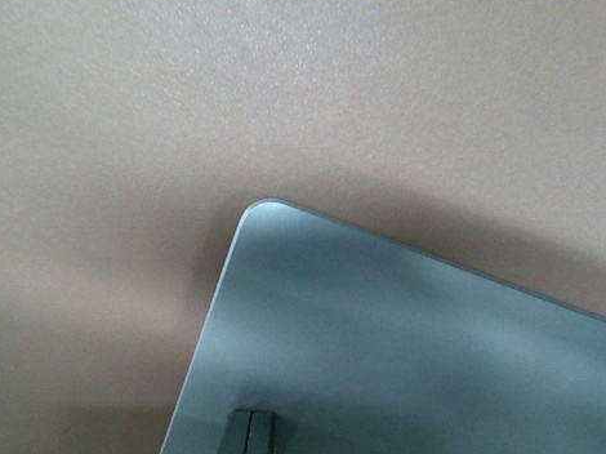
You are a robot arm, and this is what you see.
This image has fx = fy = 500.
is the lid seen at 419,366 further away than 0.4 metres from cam no
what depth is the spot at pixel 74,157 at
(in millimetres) 150 millimetres
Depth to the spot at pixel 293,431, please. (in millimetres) 159 millimetres
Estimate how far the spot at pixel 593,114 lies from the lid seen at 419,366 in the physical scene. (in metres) 0.092 metres
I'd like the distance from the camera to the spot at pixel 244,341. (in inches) 6.1 inches
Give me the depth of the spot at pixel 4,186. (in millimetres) 151 millimetres
